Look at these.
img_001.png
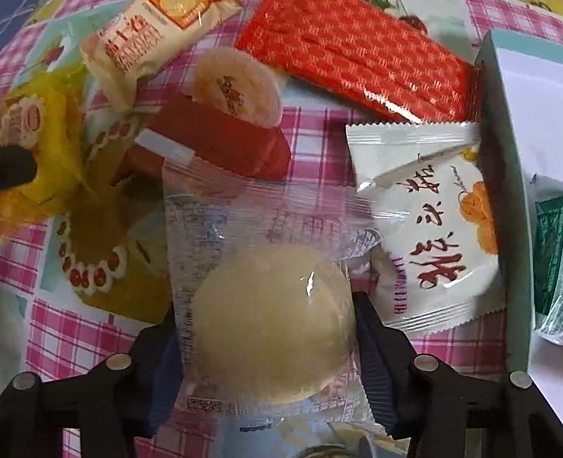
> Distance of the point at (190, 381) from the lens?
3.8 in
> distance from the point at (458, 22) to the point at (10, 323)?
13.7 in
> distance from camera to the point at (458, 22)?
6.6 in
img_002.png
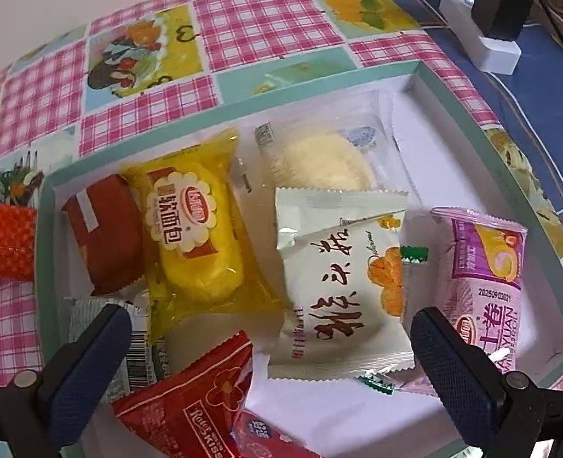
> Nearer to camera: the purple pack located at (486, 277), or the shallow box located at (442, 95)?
The purple pack
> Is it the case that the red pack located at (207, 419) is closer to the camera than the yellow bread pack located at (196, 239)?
Yes
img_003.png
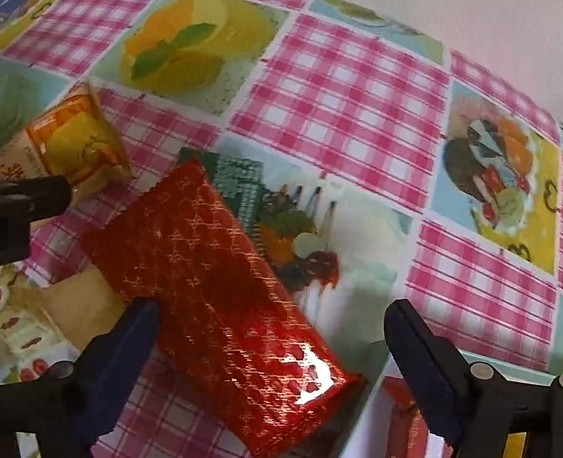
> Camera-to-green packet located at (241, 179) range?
5.8 in
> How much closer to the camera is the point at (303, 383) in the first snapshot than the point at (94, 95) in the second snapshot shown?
6.4 in
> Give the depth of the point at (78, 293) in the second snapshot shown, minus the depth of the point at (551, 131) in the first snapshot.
1.9 in
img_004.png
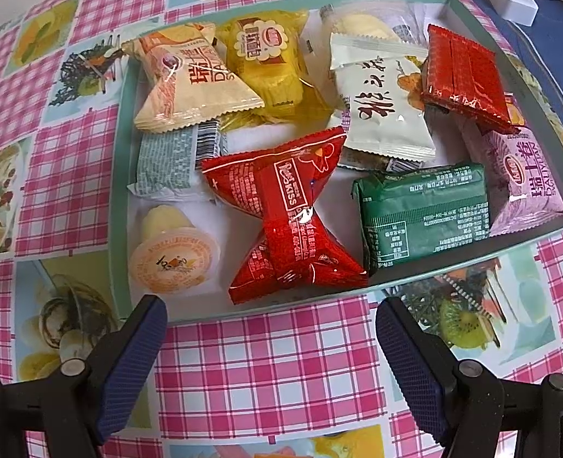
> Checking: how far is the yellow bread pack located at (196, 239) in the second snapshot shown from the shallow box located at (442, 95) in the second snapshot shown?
7.7 in
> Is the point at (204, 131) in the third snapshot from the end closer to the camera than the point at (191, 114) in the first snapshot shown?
No
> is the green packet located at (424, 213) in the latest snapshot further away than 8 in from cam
No
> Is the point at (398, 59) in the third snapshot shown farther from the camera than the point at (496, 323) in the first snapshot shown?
Yes
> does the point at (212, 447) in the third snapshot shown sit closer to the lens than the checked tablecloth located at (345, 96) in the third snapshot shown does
Yes
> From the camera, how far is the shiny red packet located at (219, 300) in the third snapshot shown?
4.7 in
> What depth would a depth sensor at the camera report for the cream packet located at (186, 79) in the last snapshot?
6.1 in
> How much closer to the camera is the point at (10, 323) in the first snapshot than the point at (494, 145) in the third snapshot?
2.0 in
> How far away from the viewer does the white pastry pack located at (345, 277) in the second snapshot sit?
5.6 in
